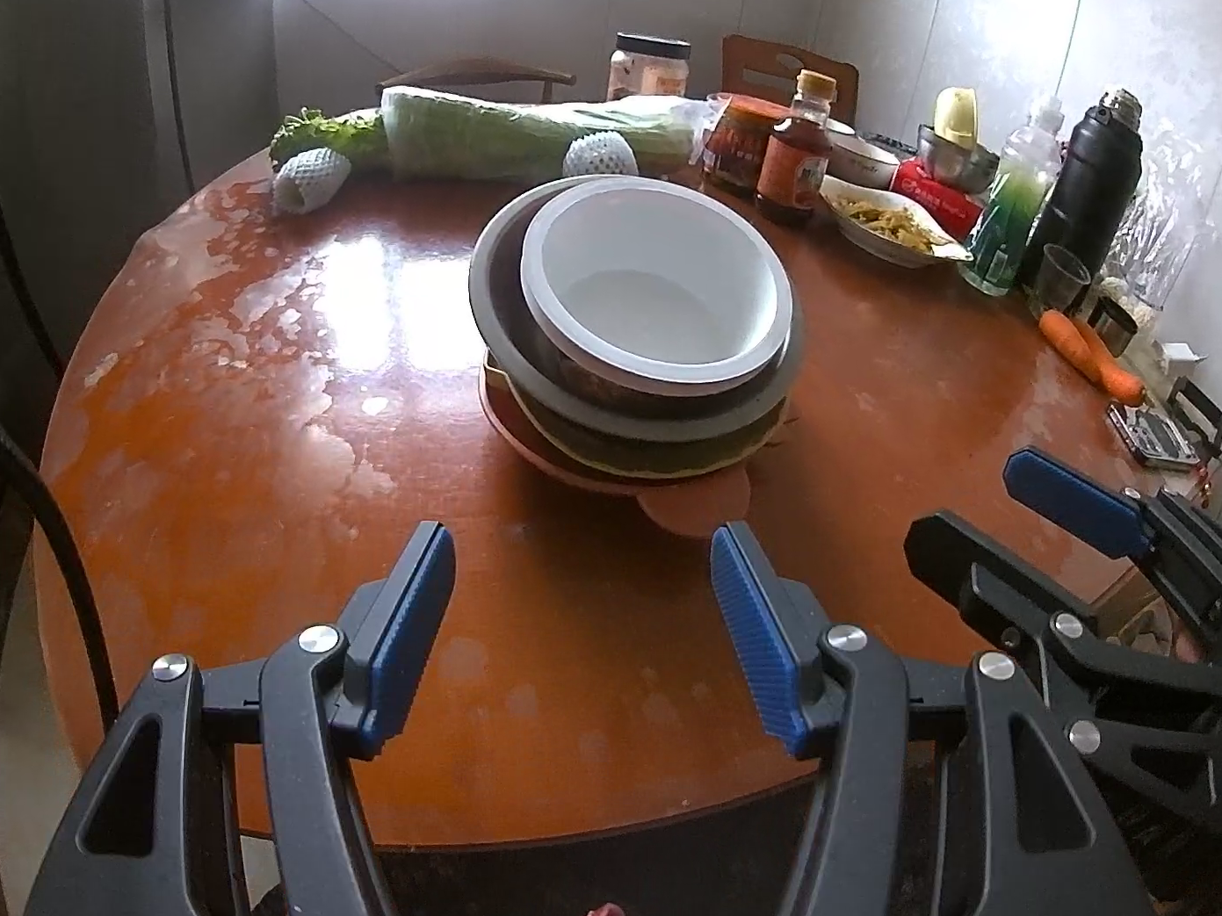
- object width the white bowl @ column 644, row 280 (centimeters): 10.6
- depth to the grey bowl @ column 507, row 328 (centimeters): 20.1
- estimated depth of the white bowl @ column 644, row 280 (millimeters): 257
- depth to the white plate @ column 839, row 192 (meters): 0.525
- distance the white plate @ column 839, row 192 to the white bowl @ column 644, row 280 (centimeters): 40.5
